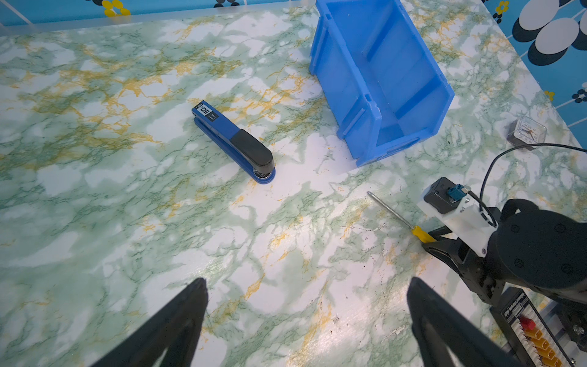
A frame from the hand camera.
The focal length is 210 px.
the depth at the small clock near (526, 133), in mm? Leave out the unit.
454
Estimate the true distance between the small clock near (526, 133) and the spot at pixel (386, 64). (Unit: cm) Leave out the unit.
35.6
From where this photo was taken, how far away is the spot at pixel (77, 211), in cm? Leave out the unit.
26.4
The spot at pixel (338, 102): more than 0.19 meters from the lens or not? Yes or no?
yes
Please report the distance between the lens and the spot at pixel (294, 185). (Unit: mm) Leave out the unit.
336
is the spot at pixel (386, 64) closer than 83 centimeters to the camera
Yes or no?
yes
